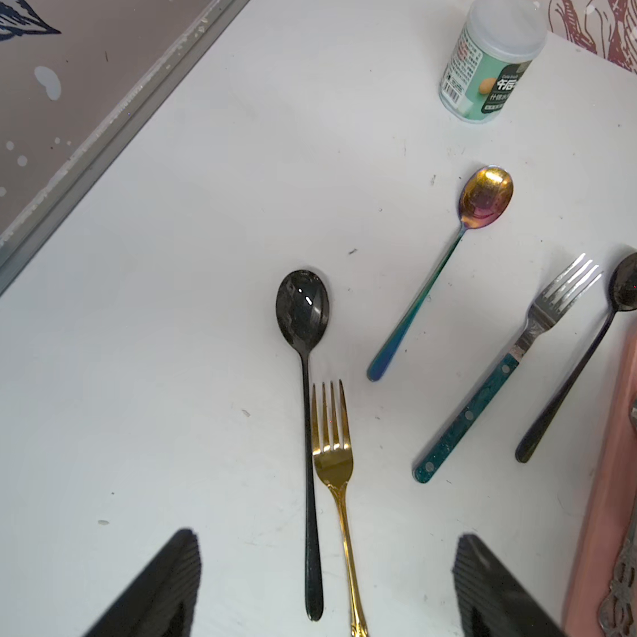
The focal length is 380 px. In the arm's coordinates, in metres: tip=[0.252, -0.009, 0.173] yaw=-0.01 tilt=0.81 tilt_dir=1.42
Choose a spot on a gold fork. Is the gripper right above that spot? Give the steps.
Gold fork: pixel (331, 460)
Where the gripper would land: (293, 501)
Offset right in the image ≈ 0.025 m
Offset up in the image ≈ 0.024 m
Image right, in the arm's axes = (cos(yaw), sin(yaw)) = (cos(-0.01), sin(-0.01)) = (1.000, -0.010)
Image up, in the arm's axes = (-sin(yaw), cos(yaw)) = (0.010, 1.000)
Move = offset right * image right + offset up * image up = 0.025 * (1.000, -0.010) + 0.024 * (0.010, 1.000) = (0.025, 0.024) m
Goal = tip + move = (0.252, -0.009) + (0.025, 0.024) = (0.277, 0.015) m
Length of the move = sqrt(0.025^2 + 0.024^2) = 0.035 m
Lined up (within 0.02 m)? 0.035 >= 0.02, so no
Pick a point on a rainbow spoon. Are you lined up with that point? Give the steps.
Rainbow spoon: pixel (488, 191)
Where the gripper would land: (293, 501)
Offset right in the image ≈ 0.159 m
Offset up in the image ≈ 0.229 m
Image right, in the arm's axes = (cos(yaw), sin(yaw)) = (cos(-0.01), sin(-0.01)) = (1.000, -0.010)
Image up, in the arm's axes = (-sin(yaw), cos(yaw)) = (0.010, 1.000)
Move = offset right * image right + offset up * image up = 0.159 * (1.000, -0.010) + 0.229 * (0.010, 1.000) = (0.161, 0.227) m
Goal = tip + move = (0.252, -0.009) + (0.161, 0.227) = (0.413, 0.218) m
Length of the move = sqrt(0.161^2 + 0.227^2) = 0.278 m
Lined up (within 0.02 m)? 0.278 >= 0.02, so no
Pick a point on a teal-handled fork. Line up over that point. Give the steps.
Teal-handled fork: pixel (480, 403)
Where the gripper would land: (293, 501)
Offset right in the image ≈ 0.134 m
Offset up in the image ≈ 0.060 m
Image right, in the arm's axes = (cos(yaw), sin(yaw)) = (cos(-0.01), sin(-0.01)) = (1.000, -0.010)
Image up, in the arm's axes = (-sin(yaw), cos(yaw)) = (0.010, 1.000)
Move = offset right * image right + offset up * image up = 0.134 * (1.000, -0.010) + 0.060 * (0.010, 1.000) = (0.135, 0.059) m
Goal = tip + move = (0.252, -0.009) + (0.135, 0.059) = (0.387, 0.050) m
Length of the move = sqrt(0.135^2 + 0.059^2) = 0.147 m
Lined up to begin with (within 0.02 m)? 0.147 >= 0.02, so no
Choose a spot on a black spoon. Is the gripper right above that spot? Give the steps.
Black spoon: pixel (303, 306)
Where the gripper would land: (293, 501)
Offset right in the image ≈ 0.003 m
Offset up in the image ≈ 0.121 m
Image right, in the arm's axes = (cos(yaw), sin(yaw)) = (cos(-0.01), sin(-0.01)) = (1.000, -0.010)
Image up, in the arm's axes = (-sin(yaw), cos(yaw)) = (0.010, 1.000)
Move = offset right * image right + offset up * image up = 0.003 * (1.000, -0.010) + 0.121 * (0.010, 1.000) = (0.004, 0.121) m
Goal = tip + move = (0.252, -0.009) + (0.004, 0.121) = (0.256, 0.112) m
Length of the move = sqrt(0.004^2 + 0.121^2) = 0.121 m
Lined up (within 0.02 m)? 0.121 >= 0.02, so no
